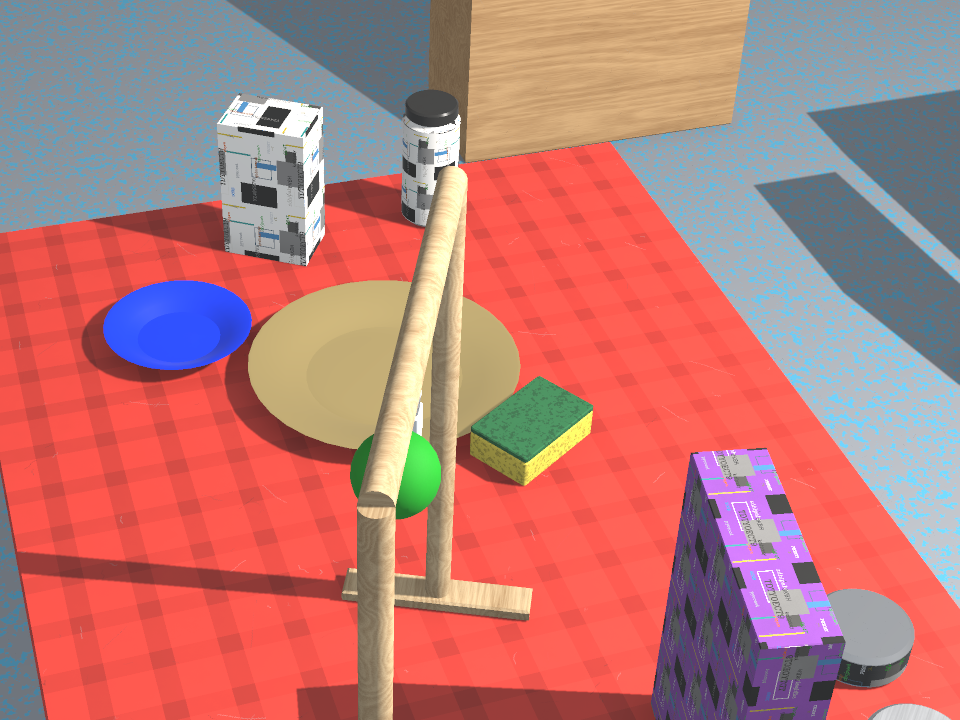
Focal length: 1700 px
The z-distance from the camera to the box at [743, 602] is 1.1 meters.
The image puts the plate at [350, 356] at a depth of 1.7 meters.
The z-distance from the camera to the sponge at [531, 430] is 1.6 meters.
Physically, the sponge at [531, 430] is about 0.1 meters in length.
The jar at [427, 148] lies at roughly 1.8 meters from the camera.
